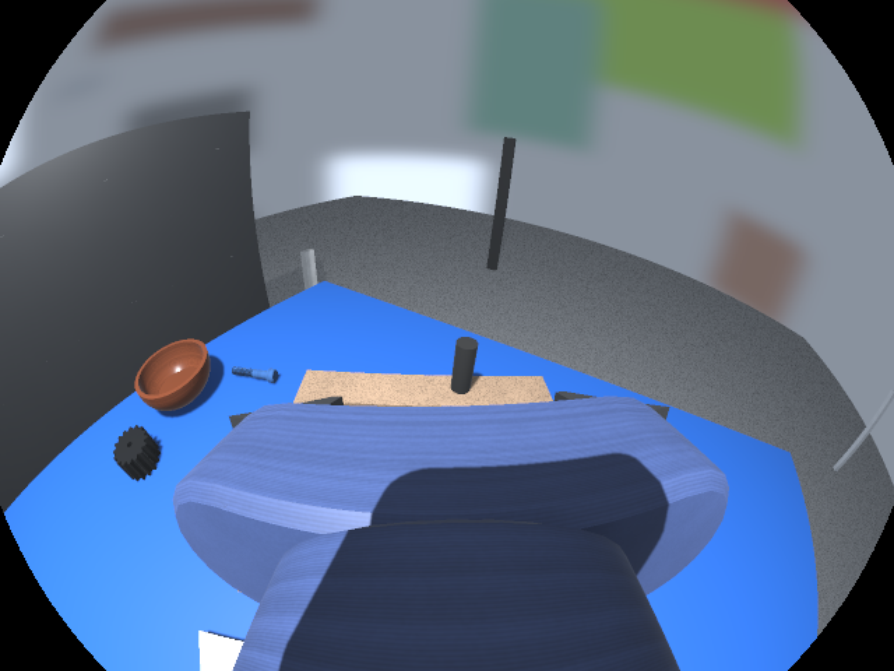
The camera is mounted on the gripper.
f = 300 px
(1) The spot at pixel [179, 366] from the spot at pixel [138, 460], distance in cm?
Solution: 12.0
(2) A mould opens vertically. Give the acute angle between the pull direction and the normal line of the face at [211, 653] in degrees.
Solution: 0
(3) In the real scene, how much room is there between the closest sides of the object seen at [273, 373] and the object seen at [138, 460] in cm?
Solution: 10.0
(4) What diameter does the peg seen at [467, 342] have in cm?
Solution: 1.5
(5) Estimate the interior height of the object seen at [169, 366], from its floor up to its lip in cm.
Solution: 2.4
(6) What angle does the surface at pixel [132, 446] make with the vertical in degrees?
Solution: 90
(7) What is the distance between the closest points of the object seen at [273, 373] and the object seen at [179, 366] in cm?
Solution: 2.1
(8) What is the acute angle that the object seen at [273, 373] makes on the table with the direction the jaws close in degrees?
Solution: 0
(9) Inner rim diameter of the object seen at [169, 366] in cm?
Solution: 7.5
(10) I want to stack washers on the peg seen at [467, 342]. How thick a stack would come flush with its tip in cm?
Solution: 4.2
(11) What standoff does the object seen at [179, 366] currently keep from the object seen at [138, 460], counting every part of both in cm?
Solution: 2.1
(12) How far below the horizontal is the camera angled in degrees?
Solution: 34
